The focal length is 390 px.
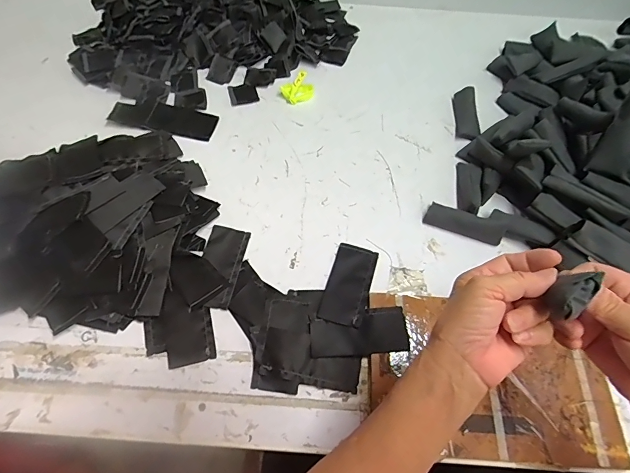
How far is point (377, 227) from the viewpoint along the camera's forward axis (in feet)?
1.85

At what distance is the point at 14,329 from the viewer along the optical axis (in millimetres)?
471

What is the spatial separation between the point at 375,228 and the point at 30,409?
469 millimetres

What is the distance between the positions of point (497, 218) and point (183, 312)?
442 millimetres

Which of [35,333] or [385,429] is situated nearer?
[385,429]

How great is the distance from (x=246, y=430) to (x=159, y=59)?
2.124 feet

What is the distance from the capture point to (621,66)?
53.6cm

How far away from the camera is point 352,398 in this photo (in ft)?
1.46

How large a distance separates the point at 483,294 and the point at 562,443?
27.7 centimetres

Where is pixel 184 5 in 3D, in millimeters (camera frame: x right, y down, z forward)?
(-246, -438, 737)

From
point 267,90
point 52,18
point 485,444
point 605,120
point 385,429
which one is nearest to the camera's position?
point 385,429

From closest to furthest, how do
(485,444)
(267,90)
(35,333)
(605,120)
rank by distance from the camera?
(485,444)
(35,333)
(605,120)
(267,90)

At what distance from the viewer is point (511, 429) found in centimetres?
42.1

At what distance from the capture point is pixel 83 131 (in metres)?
0.63

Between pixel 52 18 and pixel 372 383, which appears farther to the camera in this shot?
pixel 52 18

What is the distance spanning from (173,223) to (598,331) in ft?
1.56

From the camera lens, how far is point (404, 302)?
0.49 meters

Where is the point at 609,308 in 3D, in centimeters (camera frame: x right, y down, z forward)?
(20.9, 5.1, 27.7)

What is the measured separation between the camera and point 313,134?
0.66 m

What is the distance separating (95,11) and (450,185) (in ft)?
2.58

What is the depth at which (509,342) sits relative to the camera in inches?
11.20

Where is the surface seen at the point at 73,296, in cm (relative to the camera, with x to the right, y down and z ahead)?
(-29.2, 7.2, 47.1)

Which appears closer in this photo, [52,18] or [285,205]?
[285,205]
